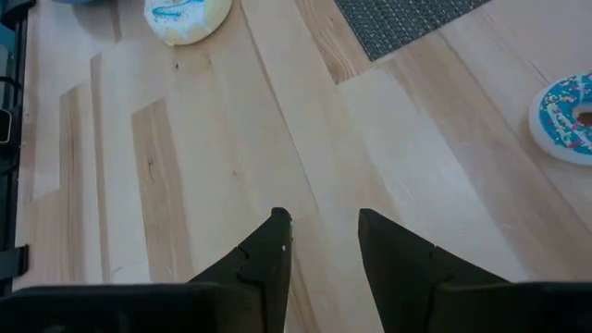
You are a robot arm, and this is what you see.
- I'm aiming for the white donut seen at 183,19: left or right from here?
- left
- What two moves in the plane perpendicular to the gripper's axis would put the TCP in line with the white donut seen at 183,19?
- 10.5 centimeters to the left, 8.4 centimeters up
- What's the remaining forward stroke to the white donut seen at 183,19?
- 18.0 centimeters
